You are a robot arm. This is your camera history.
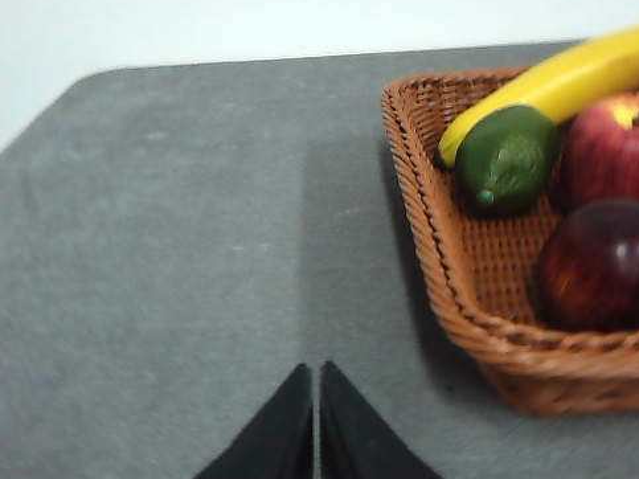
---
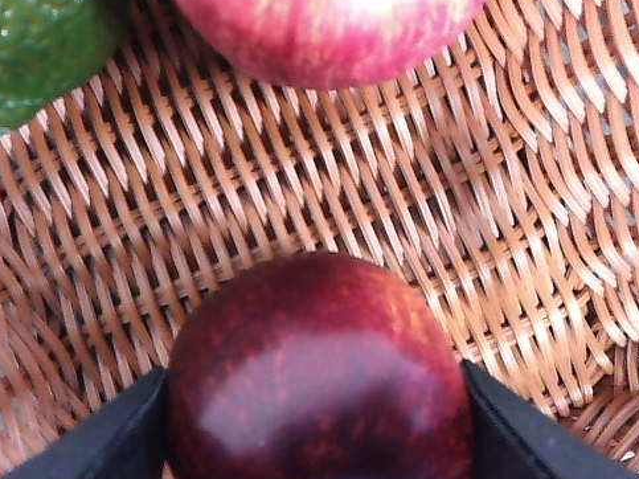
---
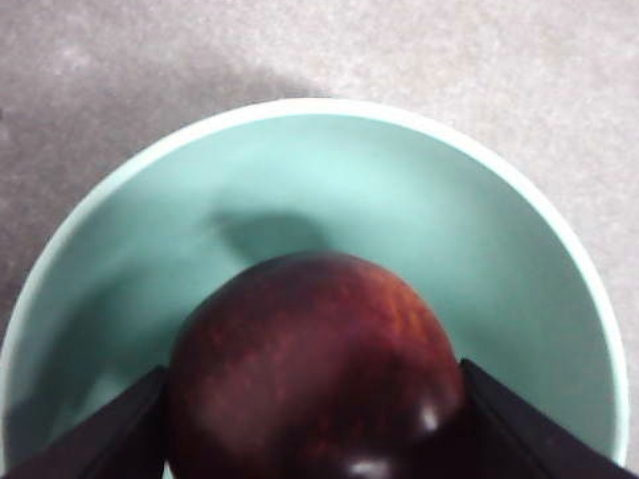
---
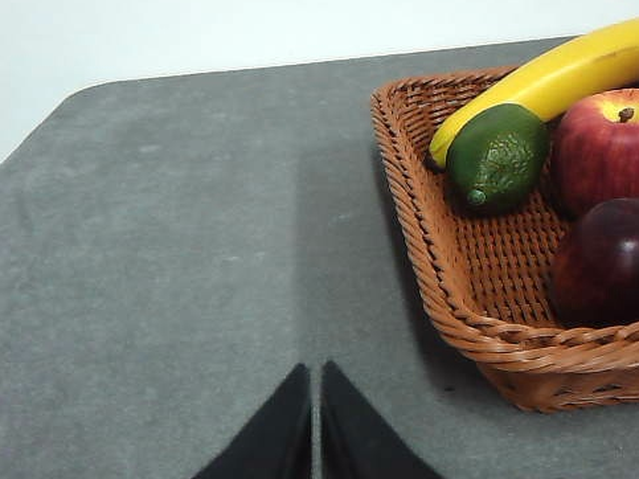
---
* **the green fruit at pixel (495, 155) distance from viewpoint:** 33.9 cm
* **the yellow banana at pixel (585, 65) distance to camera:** 38.6 cm
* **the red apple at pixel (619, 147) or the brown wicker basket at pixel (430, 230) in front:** the brown wicker basket
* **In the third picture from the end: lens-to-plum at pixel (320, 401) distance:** 9.3 cm
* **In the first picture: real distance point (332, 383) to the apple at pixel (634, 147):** 26.3 cm
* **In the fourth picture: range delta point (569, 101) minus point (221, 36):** -28.9 cm
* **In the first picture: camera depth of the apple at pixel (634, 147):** 30.8 cm
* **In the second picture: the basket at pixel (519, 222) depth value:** 16.1 cm
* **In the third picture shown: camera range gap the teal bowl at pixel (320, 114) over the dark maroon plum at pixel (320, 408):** 2.7 cm
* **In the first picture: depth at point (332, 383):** 11.1 cm
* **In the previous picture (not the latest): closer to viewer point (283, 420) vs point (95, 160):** point (283, 420)
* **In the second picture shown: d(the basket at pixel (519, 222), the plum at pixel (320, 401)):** 9.1 cm
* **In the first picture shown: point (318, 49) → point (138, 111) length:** 23.0 cm
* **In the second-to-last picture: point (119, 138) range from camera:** 16.9 cm
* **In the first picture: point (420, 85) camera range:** 43.4 cm
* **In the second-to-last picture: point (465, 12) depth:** 17.9 cm
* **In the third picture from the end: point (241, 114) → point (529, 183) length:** 7.8 cm
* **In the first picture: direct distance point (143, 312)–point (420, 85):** 25.0 cm
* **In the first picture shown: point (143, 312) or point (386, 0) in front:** point (143, 312)
